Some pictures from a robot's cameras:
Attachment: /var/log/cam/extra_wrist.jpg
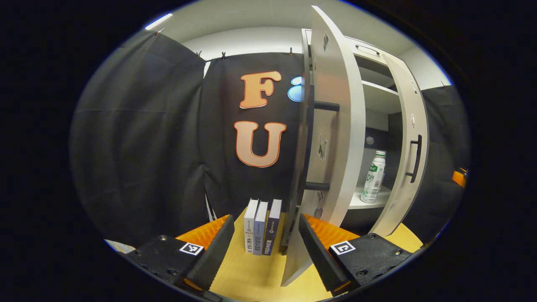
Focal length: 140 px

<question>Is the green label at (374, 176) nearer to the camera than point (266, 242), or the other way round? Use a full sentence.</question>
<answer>Between point (266, 242) and the green label at (374, 176), the one that comes first in depth is the green label at (374, 176).</answer>
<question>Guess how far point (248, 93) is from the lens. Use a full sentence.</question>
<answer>The estimated depth of point (248, 93) from the camera is 33.4 in.</answer>
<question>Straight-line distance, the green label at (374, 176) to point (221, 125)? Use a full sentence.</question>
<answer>The green label at (374, 176) and point (221, 125) sit about 37.2 in from each other.</answer>
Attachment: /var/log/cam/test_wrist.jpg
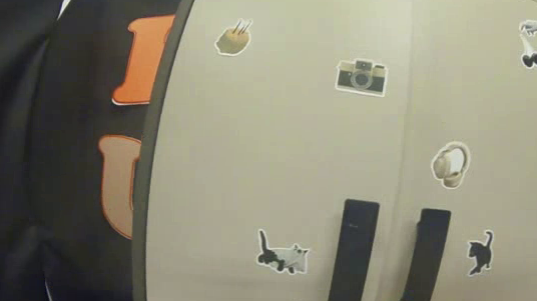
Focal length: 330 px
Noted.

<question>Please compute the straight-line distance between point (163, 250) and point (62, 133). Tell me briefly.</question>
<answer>Straight-line distance, point (163, 250) to point (62, 133): 31.7 in.</answer>
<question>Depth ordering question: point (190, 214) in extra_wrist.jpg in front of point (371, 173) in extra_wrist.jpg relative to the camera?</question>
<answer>No.</answer>
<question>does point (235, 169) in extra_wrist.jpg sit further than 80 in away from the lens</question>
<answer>No.</answer>
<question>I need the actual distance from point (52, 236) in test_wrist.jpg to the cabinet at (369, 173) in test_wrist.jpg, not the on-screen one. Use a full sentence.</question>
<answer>A straight line from point (52, 236) in test_wrist.jpg to the cabinet at (369, 173) in test_wrist.jpg would be 40.3 in long.</answer>
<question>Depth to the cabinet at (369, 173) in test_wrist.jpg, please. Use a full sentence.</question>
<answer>Judging by eye, the cabinet at (369, 173) in test_wrist.jpg is 11.5 in from the camera.</answer>
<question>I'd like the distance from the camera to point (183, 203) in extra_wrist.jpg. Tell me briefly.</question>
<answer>The scene depth at point (183, 203) in extra_wrist.jpg is 26.8 in.</answer>
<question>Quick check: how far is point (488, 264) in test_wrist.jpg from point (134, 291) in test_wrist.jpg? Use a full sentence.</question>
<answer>From point (488, 264) in test_wrist.jpg to point (134, 291) in test_wrist.jpg it is 15.9 in.</answer>
